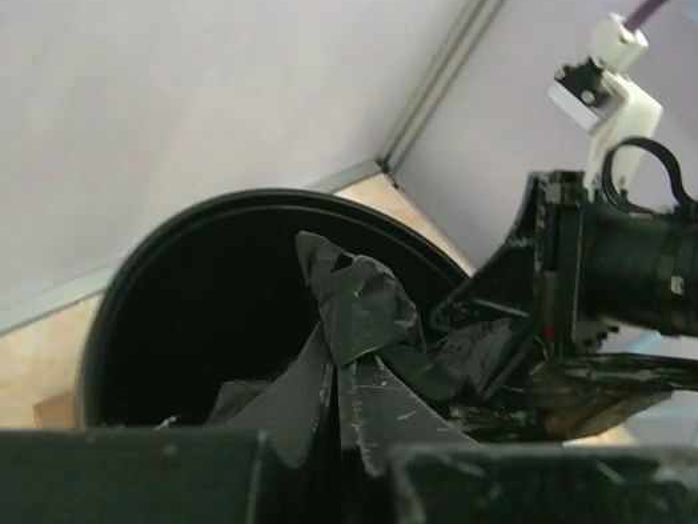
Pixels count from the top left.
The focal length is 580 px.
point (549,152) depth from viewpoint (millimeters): 714
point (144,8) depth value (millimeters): 387
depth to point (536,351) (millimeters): 302
